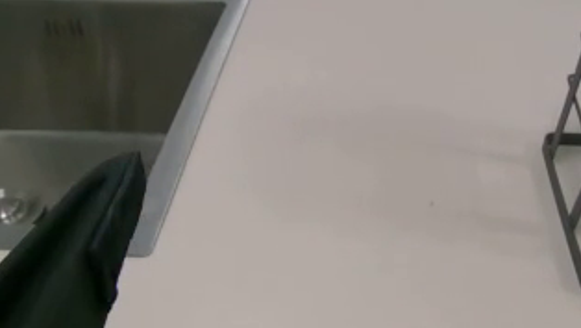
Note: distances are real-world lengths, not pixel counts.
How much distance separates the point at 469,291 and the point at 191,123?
0.254 metres

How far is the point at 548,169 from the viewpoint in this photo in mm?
420

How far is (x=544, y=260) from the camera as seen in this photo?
0.363m

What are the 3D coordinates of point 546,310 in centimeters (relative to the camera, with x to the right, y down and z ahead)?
(14.8, 8.4, 33.4)

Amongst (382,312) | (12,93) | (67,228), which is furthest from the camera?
(12,93)

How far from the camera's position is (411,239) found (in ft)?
1.250

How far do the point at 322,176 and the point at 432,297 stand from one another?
125 millimetres

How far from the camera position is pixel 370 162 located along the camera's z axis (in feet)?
1.448

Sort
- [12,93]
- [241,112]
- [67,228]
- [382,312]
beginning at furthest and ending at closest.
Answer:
[12,93], [241,112], [382,312], [67,228]

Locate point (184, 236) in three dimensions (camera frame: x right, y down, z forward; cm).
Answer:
(-6.8, 4.7, 39.4)

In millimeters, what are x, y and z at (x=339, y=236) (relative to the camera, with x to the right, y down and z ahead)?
(32, 47, 387)

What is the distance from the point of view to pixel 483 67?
53.8cm

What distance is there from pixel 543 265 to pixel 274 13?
1.273 feet

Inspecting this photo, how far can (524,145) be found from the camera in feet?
1.469

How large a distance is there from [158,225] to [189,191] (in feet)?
0.121

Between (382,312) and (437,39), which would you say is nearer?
(382,312)

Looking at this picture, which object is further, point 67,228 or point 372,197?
point 372,197

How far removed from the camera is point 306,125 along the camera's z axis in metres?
0.481

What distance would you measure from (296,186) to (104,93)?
1.232 feet

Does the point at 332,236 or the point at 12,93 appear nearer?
the point at 332,236

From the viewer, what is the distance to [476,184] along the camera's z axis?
0.418 metres

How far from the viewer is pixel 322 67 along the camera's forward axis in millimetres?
548

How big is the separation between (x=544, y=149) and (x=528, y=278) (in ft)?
0.413
